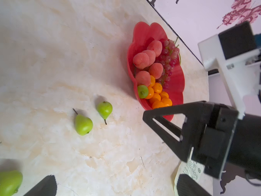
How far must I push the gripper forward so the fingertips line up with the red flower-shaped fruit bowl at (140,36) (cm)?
31.9 cm
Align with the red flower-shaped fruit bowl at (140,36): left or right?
right
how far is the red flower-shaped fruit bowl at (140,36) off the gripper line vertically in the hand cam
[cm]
up by 9.8 cm
